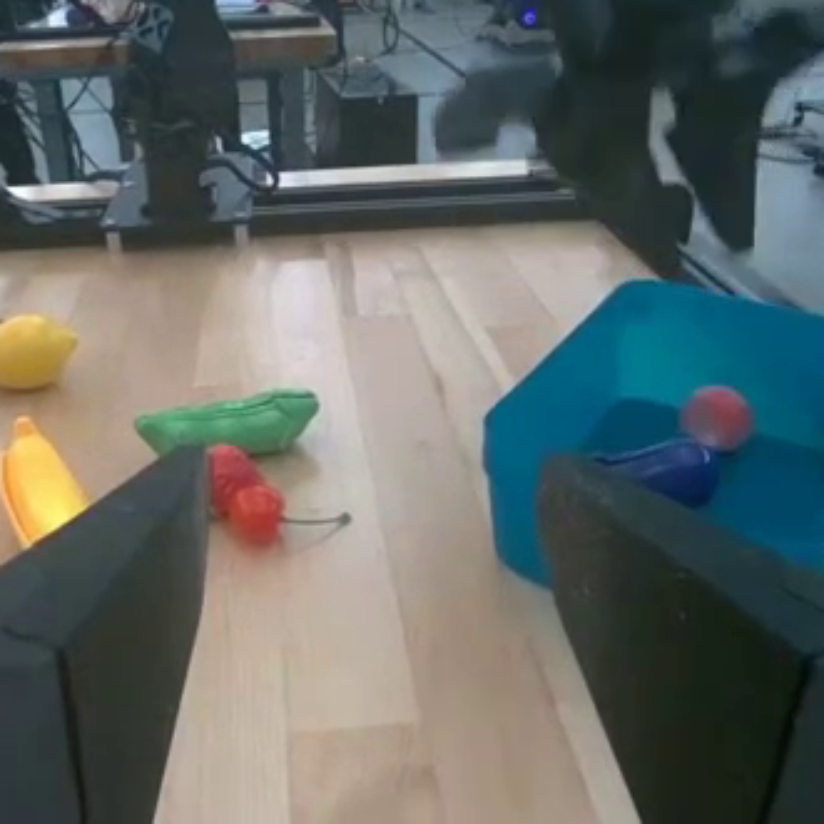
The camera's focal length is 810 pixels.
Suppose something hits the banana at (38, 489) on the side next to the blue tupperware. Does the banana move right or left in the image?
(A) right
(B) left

B

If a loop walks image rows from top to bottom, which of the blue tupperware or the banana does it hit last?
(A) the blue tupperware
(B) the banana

B

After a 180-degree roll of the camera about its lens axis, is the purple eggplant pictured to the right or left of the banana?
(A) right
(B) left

B

